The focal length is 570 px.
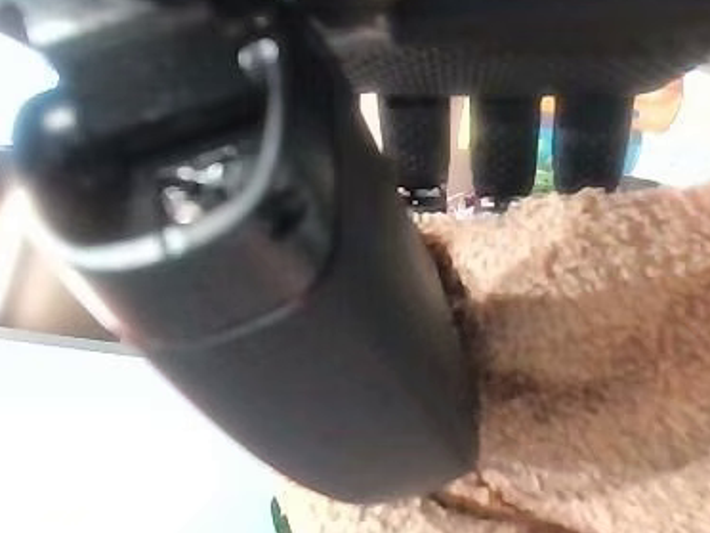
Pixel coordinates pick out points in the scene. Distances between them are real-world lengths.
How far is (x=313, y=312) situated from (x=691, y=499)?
0.074 metres

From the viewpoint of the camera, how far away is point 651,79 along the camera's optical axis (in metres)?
0.071

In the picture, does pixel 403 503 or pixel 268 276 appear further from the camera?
pixel 403 503

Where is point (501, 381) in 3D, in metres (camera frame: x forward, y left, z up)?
(0.090, -0.023, -0.018)

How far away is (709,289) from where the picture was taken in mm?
82

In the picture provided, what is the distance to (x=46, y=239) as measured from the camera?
0.058m

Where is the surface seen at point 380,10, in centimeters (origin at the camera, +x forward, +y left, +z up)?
(5.5, -0.3, 2.5)

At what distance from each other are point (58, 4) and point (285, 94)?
0.021 metres

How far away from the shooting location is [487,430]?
0.095 m

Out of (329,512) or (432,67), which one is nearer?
(432,67)

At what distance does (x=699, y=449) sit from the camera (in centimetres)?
8.7

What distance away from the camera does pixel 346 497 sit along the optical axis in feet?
0.280

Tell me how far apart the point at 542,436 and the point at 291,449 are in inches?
1.68

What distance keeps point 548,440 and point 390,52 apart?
6.7 centimetres

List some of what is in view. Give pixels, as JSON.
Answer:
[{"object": "cloth", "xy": [705, 388]}]

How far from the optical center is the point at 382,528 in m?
0.100

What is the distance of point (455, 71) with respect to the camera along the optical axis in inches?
2.83

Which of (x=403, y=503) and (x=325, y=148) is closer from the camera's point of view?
(x=325, y=148)
